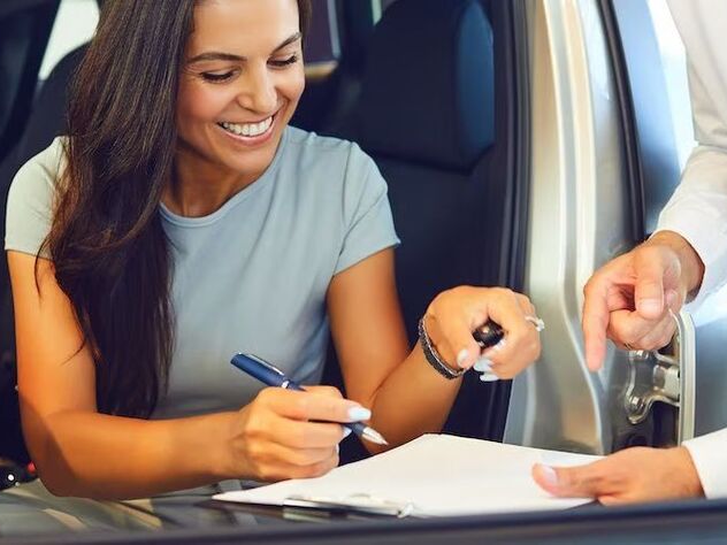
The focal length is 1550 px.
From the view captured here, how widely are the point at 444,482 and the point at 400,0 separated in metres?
0.67

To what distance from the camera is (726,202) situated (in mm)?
1392

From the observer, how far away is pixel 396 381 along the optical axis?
153 centimetres

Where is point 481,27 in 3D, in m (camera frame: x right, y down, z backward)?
(0.13, -0.27, -1.68)

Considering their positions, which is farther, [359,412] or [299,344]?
[299,344]

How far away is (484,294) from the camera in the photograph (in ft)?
4.58

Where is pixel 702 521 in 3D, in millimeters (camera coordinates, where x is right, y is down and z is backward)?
(181, 133, -826)

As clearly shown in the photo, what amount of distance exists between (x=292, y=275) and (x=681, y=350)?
16.0 inches

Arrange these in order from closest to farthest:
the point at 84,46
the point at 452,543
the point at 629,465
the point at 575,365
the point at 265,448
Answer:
the point at 452,543, the point at 629,465, the point at 265,448, the point at 575,365, the point at 84,46

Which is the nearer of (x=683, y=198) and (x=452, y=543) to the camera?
(x=452, y=543)

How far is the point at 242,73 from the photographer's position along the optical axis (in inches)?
58.3

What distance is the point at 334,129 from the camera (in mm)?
1806

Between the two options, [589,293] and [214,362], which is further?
[214,362]

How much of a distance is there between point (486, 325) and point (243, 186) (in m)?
0.36

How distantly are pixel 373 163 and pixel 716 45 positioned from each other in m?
0.50

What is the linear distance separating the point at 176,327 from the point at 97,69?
0.28 meters

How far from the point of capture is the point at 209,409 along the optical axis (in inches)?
63.3

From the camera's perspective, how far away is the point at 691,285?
4.52 ft

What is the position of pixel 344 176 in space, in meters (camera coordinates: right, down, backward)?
(-0.02, -0.10, -1.66)

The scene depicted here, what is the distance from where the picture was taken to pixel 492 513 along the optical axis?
0.82 metres

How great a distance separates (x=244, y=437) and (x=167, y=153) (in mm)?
317

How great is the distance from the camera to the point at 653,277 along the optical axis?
1280 millimetres

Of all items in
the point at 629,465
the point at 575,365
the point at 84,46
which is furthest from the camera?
the point at 84,46
